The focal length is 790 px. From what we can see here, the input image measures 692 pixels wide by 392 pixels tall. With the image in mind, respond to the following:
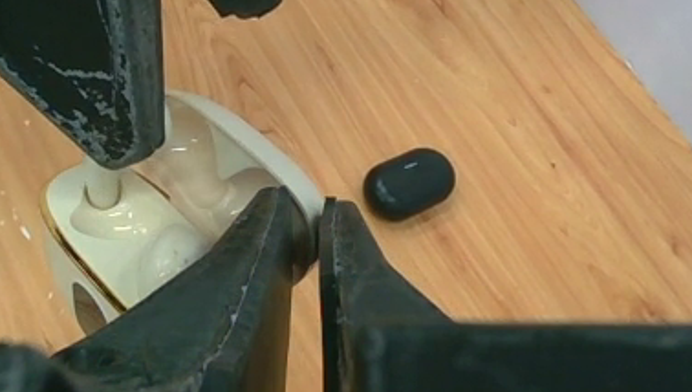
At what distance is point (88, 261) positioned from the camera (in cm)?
15.7

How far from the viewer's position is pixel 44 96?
0.406 ft

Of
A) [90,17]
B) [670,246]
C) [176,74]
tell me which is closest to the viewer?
[90,17]

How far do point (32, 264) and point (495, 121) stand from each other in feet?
1.091

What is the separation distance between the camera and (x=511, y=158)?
0.567m

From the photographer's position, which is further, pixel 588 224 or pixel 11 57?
pixel 588 224

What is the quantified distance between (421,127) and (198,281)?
1.516 feet

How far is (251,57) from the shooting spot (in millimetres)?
531

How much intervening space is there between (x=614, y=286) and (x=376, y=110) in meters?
0.201

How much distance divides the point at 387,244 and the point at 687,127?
299 millimetres

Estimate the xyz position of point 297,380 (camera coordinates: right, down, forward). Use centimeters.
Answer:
(-2.6, 9.8, 43.7)

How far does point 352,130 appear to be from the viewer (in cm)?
53.2

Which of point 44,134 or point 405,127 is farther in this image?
point 405,127

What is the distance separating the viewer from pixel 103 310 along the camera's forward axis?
0.163m

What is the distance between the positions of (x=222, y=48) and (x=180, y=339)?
0.464m

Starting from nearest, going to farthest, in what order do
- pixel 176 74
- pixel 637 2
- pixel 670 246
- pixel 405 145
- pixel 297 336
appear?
pixel 297 336 < pixel 176 74 < pixel 405 145 < pixel 670 246 < pixel 637 2

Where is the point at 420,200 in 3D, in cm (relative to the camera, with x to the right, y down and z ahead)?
(4.6, 0.2, 49.6)

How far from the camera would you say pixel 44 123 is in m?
0.456

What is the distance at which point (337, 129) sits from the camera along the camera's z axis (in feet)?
1.728

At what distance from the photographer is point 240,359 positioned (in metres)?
0.083

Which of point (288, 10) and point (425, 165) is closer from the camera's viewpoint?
point (425, 165)

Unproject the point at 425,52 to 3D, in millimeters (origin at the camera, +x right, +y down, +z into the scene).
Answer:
(60, -109, 588)

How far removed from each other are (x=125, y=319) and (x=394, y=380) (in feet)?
0.193
